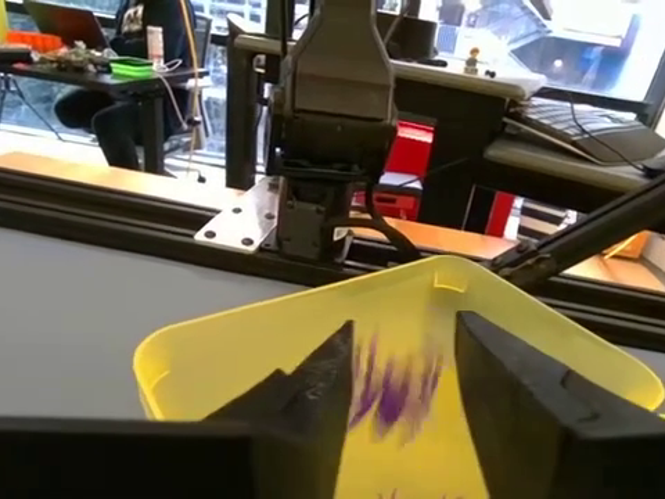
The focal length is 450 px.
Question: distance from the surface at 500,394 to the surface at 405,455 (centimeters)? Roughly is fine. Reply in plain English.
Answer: The vector from the surface at 500,394 to the surface at 405,455 has a length of 15 centimeters.

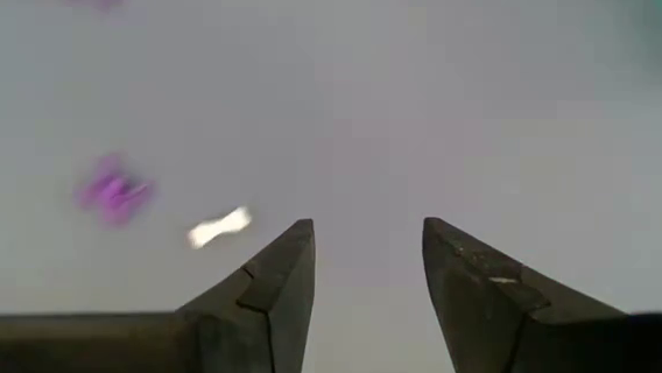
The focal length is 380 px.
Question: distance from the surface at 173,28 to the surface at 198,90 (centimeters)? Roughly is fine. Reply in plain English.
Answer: The vector from the surface at 173,28 to the surface at 198,90 has a length of 3 centimeters.

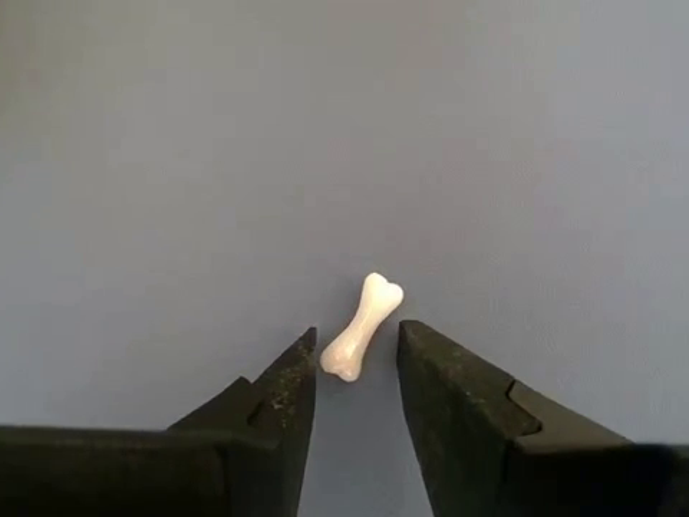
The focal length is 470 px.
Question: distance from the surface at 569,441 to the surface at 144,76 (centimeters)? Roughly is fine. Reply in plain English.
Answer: The vector from the surface at 569,441 to the surface at 144,76 has a length of 12 centimeters.

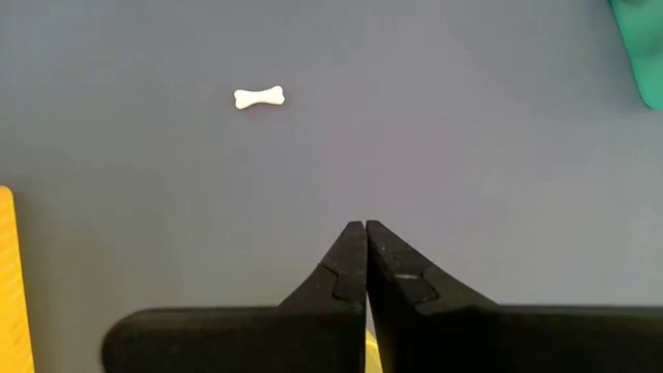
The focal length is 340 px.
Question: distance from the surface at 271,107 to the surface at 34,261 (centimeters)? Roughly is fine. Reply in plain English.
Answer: The vector from the surface at 271,107 to the surface at 34,261 has a length of 14 centimeters.

